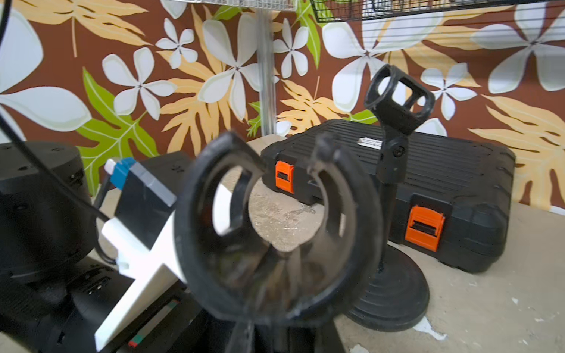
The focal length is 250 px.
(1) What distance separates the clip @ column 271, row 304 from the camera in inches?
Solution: 2.4 in
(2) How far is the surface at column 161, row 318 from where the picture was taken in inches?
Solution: 5.2 in
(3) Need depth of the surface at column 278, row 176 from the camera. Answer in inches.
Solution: 17.7 in
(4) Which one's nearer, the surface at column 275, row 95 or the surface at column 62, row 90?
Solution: the surface at column 62, row 90
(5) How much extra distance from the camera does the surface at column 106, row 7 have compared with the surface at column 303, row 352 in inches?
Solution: 16.0 in
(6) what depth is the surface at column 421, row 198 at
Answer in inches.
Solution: 12.2 in
